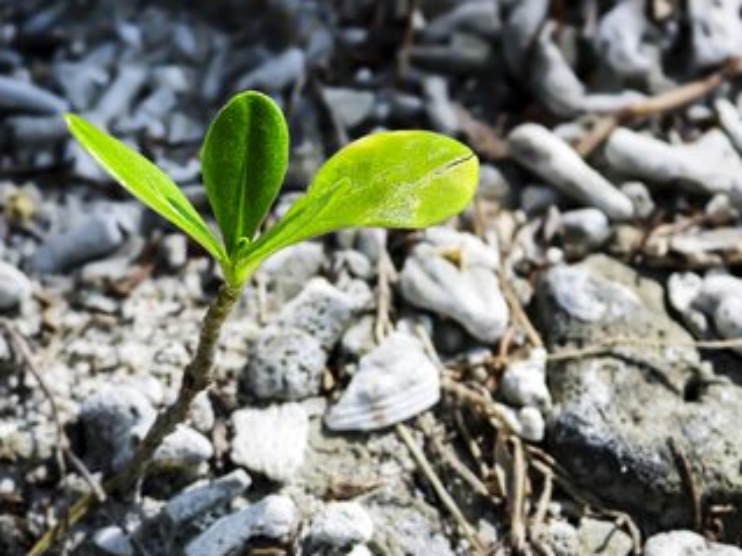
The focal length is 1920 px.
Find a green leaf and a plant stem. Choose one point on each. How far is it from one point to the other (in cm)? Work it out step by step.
Green leaf: at (375, 191), depth ~ 43.7 cm
Plant stem: at (184, 394), depth ~ 46.5 cm
Offset across the image ~ 6.8 cm
Depth offset = 46.5 - 43.7 = 2.8 cm
Distance = sqrt(offset across the image**2 + depth offset**2) = sqrt(6.8**2 + 2.8**2) = 7.4 cm
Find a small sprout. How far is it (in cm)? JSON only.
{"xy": [259, 175], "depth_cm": 44.1}
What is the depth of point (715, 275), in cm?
56.3
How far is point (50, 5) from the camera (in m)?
0.63
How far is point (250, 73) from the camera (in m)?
0.61
